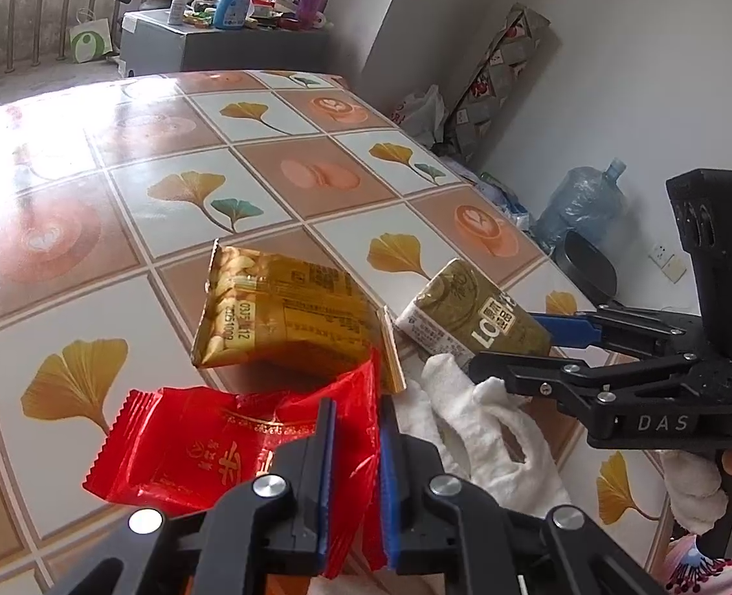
Question: Where in the image can you see the grey cabinet? Return JSON.
Answer: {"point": [220, 42]}

Question: red snack wrapper visible? Return JSON.
Answer: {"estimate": true}

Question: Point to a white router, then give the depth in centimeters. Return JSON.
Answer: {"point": null, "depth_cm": null}

Question: Camera-to-torn gold snack bag at [278, 314] range (centimeters)? Return JSON.
Answer: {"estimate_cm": 15.3}

Question: For my depth test, please say which of the spot at pixel [519, 59] and the gold tissue pack at [472, 314] is the farther object. Return JSON.
Answer: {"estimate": "spot at pixel [519, 59]"}

